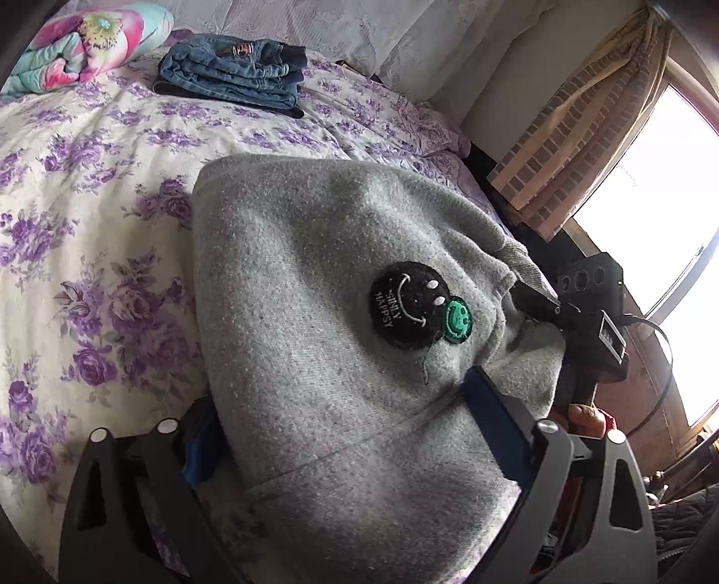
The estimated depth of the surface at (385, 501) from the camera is 7 centimetres.
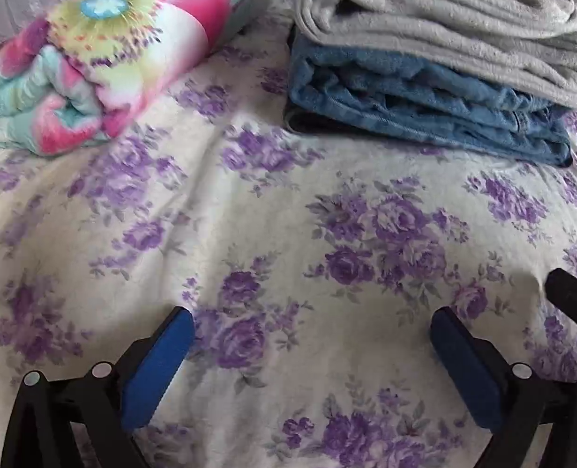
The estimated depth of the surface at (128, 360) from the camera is 7 centimetres.
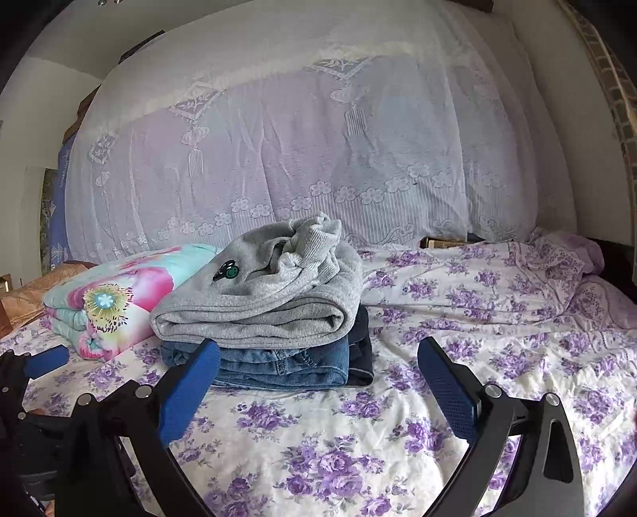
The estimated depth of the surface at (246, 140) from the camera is 55 centimetres.
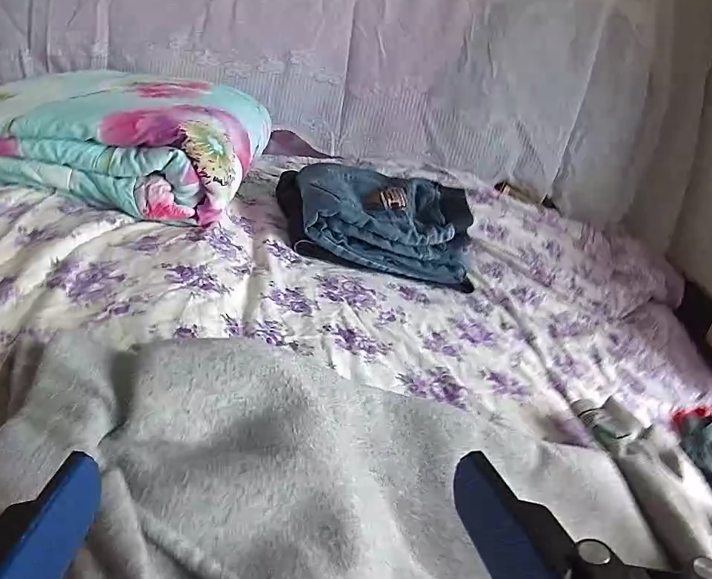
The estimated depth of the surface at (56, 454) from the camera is 13 centimetres.
